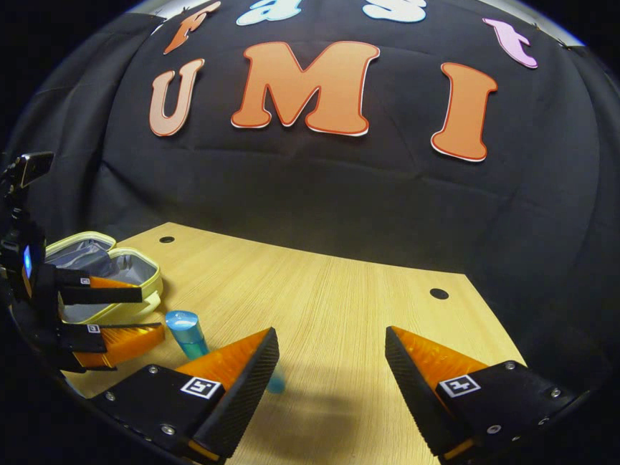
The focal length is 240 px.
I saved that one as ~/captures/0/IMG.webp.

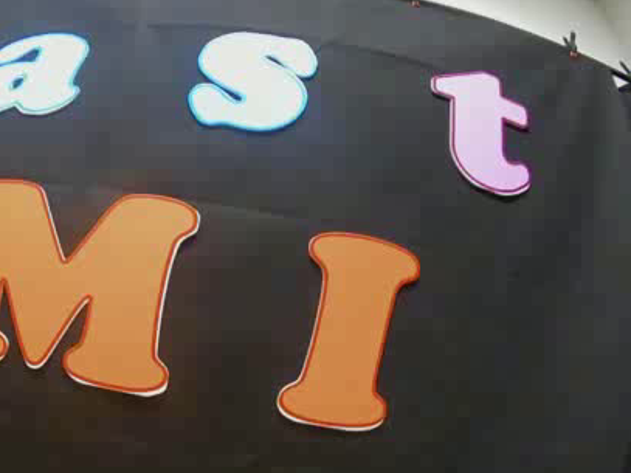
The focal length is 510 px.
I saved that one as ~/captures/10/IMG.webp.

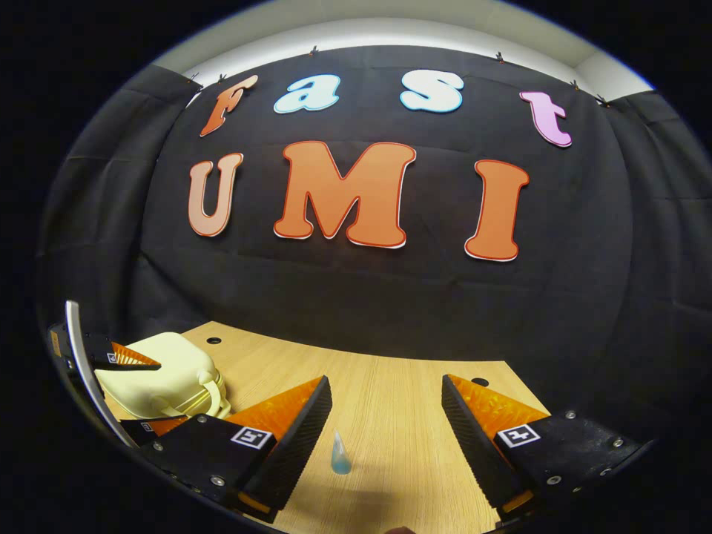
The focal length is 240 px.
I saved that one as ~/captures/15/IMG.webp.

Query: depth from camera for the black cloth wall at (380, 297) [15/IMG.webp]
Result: Its depth is about 0.618 metres.
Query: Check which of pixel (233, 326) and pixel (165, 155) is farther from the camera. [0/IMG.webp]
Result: Probably pixel (165, 155).
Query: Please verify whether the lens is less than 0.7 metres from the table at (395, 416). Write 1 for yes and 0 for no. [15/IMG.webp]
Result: 1
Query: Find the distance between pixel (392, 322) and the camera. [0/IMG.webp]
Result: It's roughly 0.405 metres from the lens.
